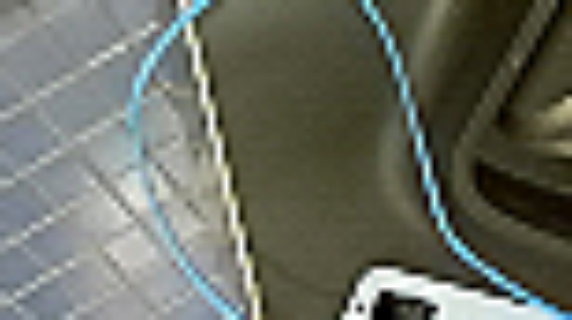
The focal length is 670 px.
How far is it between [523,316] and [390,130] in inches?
5.87

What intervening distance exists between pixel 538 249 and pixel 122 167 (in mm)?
420

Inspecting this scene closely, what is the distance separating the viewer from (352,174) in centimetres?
33.7

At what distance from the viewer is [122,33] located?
612 mm

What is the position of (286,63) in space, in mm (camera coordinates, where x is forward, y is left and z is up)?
(312, -1, 44)

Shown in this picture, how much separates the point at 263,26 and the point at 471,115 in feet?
0.342

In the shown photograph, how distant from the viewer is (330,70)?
31.6 cm

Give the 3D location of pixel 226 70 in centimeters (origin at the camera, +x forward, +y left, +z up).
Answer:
(30.8, 2.5, 4.0)

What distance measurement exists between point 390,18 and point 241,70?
0.241ft

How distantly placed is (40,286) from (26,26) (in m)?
0.261

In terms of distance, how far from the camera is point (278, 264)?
0.347m

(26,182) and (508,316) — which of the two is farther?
(26,182)

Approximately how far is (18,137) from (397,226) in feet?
1.360

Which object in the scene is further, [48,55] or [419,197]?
[48,55]

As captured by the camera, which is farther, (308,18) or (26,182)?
(26,182)

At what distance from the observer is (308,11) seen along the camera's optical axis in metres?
0.305

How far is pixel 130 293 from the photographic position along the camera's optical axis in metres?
0.723

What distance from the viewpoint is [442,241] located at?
0.361m

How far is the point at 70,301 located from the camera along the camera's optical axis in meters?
0.714

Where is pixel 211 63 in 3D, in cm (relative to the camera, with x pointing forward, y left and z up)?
(30.6, 3.2, 4.3)

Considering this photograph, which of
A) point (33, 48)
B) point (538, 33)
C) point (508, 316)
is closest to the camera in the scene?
point (538, 33)

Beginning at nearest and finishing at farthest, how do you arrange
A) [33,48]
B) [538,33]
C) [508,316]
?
[538,33]
[508,316]
[33,48]

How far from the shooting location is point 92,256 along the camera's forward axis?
2.287 feet
